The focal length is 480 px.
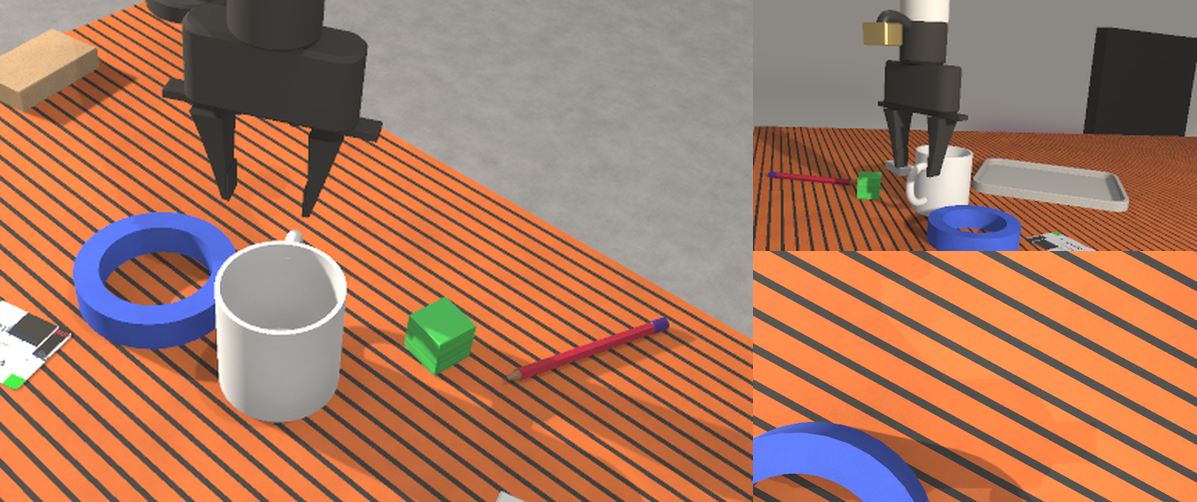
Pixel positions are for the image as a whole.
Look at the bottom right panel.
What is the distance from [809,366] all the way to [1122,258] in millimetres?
145

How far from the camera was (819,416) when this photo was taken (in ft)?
0.70

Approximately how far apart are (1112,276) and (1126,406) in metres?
0.06

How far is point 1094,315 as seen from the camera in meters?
0.21

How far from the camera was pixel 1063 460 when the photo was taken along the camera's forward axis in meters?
0.22

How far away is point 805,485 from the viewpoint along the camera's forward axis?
0.713ft

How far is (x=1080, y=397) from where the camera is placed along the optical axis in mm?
214

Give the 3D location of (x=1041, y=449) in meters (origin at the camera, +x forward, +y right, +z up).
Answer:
(0.216, 0.029, -0.032)

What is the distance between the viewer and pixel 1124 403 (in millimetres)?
214

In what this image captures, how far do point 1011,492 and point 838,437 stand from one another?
0.08 m

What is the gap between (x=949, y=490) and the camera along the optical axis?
21.8 centimetres

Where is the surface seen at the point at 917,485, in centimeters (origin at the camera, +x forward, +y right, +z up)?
(21.0, -2.5, -4.7)

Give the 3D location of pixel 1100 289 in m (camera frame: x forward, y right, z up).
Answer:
(0.210, 0.054, 0.038)

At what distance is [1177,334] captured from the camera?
0.694 ft

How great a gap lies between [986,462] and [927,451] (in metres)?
0.03

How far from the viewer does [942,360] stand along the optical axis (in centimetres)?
21.2
